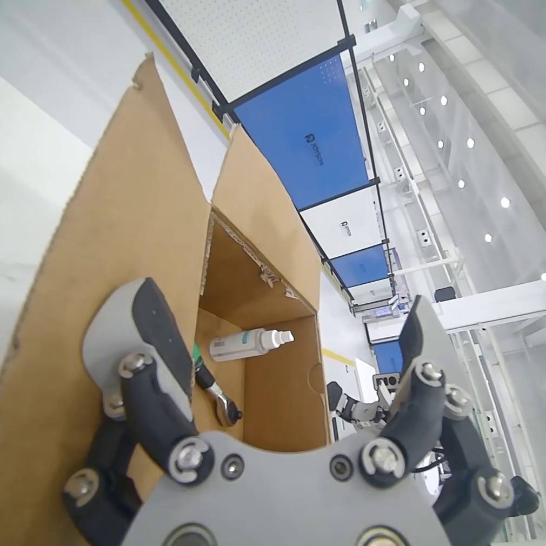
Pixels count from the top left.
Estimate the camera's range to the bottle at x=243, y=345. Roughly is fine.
Approx. 38 centimeters.

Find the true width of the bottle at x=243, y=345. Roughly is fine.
Approx. 4 centimeters.

